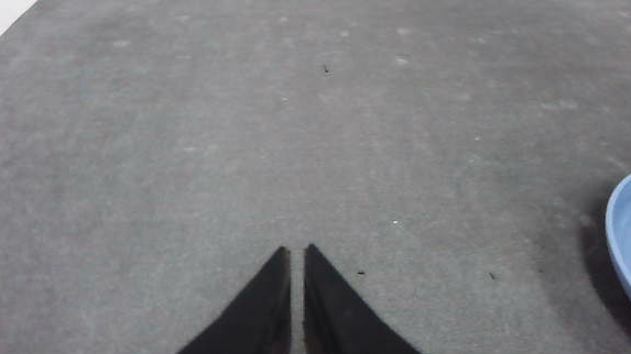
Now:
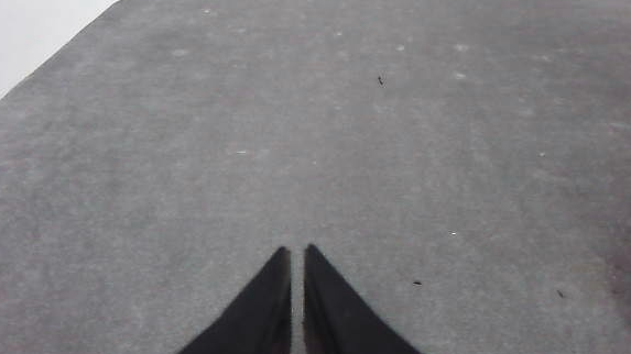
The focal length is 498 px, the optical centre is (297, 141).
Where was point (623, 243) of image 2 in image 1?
[549, 223]
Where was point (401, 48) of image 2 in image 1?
[345, 34]
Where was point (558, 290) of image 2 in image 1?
[490, 272]
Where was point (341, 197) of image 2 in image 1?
[289, 191]
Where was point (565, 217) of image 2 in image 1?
[497, 200]
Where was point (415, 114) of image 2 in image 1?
[359, 103]
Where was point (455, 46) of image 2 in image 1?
[397, 30]
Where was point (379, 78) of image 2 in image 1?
[324, 66]
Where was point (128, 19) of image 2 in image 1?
[65, 7]
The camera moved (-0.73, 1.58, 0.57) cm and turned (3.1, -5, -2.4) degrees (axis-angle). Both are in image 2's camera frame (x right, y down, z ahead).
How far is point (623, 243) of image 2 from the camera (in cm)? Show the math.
In image 1: (549, 223)
Lens distortion: small
Without the rotation = (549, 223) rotated by (-3.1, 5, 2.4) degrees = (605, 268)
Disparity in y = 268 - 243 = 25 px
Pixels from centre = 268 - 141 = 127 px
Depth = (focal length · move down - pixels from centre · move ahead) / disparity = (498 · 1.58 - 127 · 0.57) / 25 = (786.84 - 72.39) / 25 = 714.45 / 25 = 28.6 cm
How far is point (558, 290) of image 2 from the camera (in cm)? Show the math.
In image 1: (490, 272)
Lens distortion: small
Without the rotation = (490, 272) rotated by (-3.1, 5, 2.4) degrees = (539, 316)
Disparity in y = 316 - 290 = 26 px
Pixels from centre = 316 - 141 = 175 px
Depth = (focal length · move down - pixels from centre · move ahead) / disparity = (498 · 1.58 - 175 · 0.57) / 26 = (786.84 - 99.75) / 26 = 687.09 / 26 = 26.4 cm
